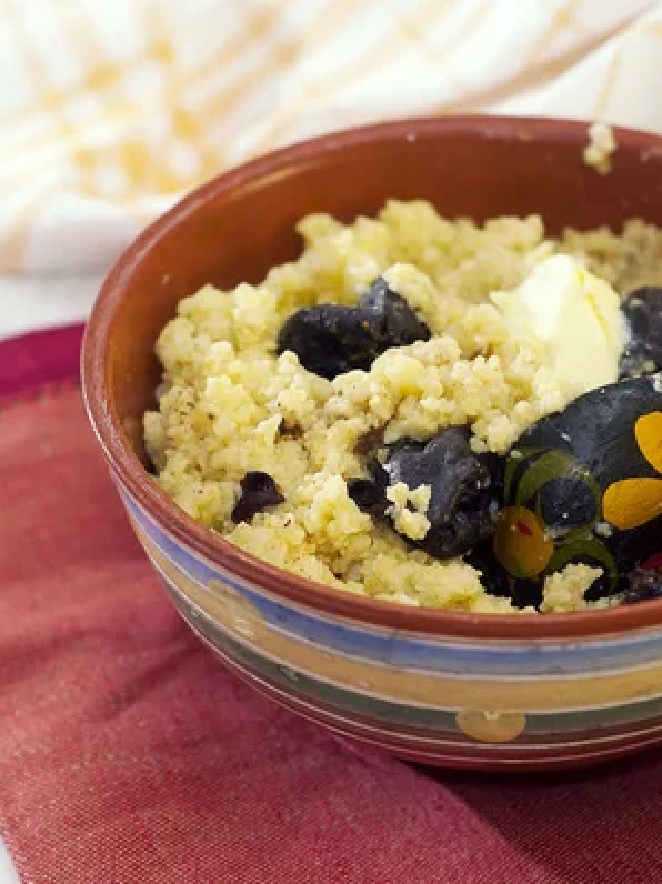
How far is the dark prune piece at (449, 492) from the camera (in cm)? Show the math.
Edge pixels: (427, 439), (469, 552)
Real span ≈ 2.2 cm
Apparent span = sqrt((469 - 427)^2 + (552 - 439)^2) = 121 px
Focal length ≈ 2500 px
Distance = focal length * real span / apparent span = 2500 * 2.2 / 121 = 45.5 cm
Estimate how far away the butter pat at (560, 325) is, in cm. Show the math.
Edge pixels: (533, 267), (617, 379)
Real span ≈ 2.8 cm
Apparent span = sqrt((617 - 533)^2 + (379 - 267)^2) = 140 px
Distance = focal length * real span / apparent span = 2500 * 2.8 / 140 = 50.0 cm
